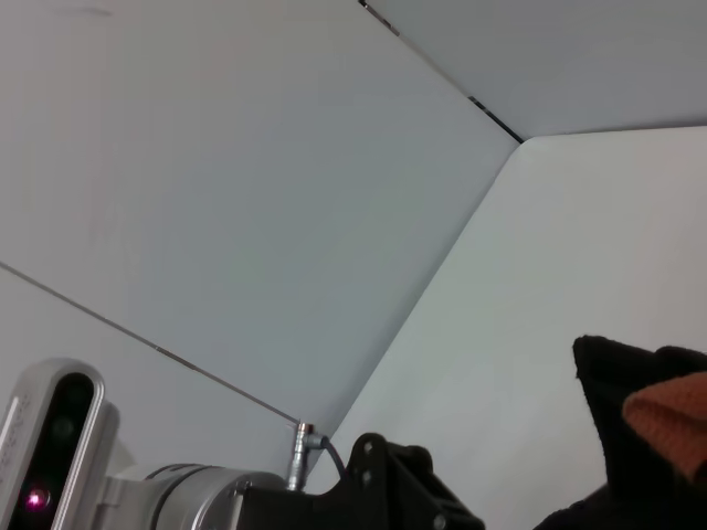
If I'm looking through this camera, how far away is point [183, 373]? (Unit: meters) 0.693 meters
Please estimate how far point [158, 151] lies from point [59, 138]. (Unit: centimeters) 8.7 centimeters
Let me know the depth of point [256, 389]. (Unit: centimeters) 72.4 centimeters
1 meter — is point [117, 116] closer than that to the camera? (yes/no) yes
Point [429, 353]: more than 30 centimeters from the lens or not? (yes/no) yes
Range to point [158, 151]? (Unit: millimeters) 649 millimeters
